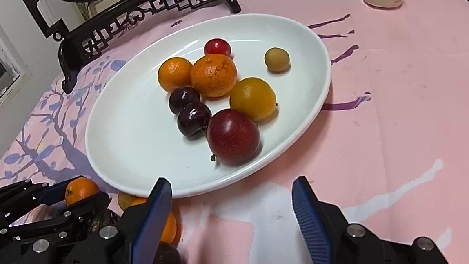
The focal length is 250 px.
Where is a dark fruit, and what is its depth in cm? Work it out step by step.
Pixel: (233, 134)
Endpoints: (213, 153), (252, 119)
Span in pixels = sqrt((252 - 213)^2 + (153 - 119)^2) = 52 px
True span: about 3.5 cm
Distance from the camera = focal length * true span / span in pixels = 250 * 3.5 / 52 = 16.8 cm
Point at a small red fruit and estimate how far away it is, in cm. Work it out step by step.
Pixel: (217, 46)
Endpoints: (204, 45), (231, 48)
Span in pixels = sqrt((231 - 204)^2 + (48 - 45)^2) = 27 px
True span: about 3.0 cm
Distance from the camera = focal length * true span / span in pixels = 250 * 3.0 / 27 = 27.8 cm
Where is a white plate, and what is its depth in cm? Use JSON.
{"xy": [136, 144], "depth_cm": 23.8}
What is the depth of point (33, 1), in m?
0.356
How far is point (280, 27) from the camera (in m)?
0.271
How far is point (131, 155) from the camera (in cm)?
22.6
